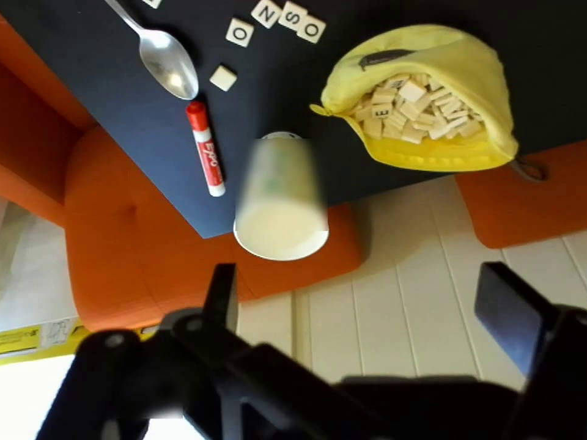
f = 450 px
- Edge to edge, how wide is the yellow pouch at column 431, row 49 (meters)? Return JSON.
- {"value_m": 0.157}
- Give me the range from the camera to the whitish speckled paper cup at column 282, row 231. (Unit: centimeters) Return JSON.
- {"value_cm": 42.2}
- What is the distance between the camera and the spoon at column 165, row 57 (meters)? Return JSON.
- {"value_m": 0.392}
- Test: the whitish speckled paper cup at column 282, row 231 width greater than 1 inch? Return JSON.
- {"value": true}
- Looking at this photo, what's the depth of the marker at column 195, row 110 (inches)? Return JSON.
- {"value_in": 17.0}
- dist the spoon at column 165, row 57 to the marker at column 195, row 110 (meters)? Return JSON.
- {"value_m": 0.057}
